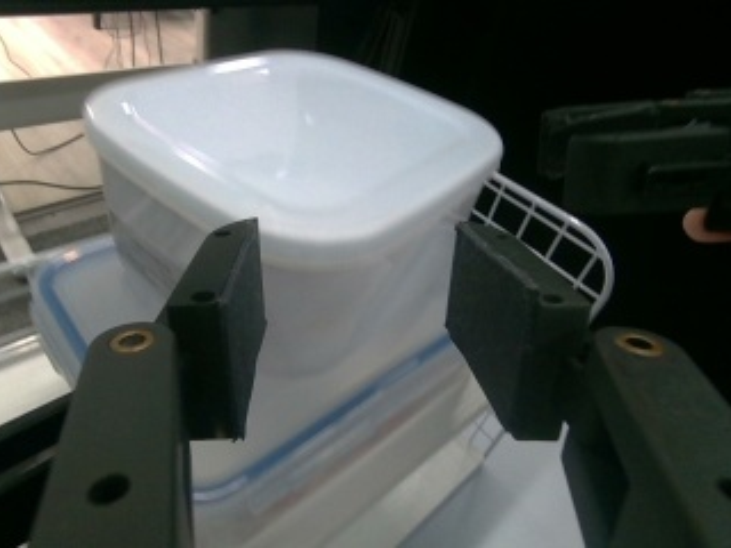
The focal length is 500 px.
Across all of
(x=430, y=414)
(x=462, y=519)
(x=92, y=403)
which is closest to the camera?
(x=92, y=403)

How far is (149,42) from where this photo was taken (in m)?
2.321

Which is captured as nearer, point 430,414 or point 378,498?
point 378,498

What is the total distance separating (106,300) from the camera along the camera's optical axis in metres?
0.178

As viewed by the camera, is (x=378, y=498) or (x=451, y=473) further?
(x=451, y=473)

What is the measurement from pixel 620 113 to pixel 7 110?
5.477ft

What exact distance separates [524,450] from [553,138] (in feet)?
1.260

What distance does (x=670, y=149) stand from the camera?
5.72 inches

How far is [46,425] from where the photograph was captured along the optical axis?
67 mm

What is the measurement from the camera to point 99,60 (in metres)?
2.078

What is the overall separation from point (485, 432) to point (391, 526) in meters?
0.149

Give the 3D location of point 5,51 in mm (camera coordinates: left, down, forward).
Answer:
(1482, -920, 1911)

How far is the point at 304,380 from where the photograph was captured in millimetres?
172

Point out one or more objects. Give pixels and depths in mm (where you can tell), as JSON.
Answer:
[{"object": "white wire basket", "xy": [547, 229]}, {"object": "white lidded container", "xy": [298, 147]}, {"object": "blue-edged lid", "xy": [69, 318], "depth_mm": 168}]

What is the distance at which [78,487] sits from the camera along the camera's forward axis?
4.6cm

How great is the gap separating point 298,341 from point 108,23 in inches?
112.04

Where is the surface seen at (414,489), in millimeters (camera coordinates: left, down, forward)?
(-40, 181, 420)

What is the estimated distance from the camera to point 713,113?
186mm
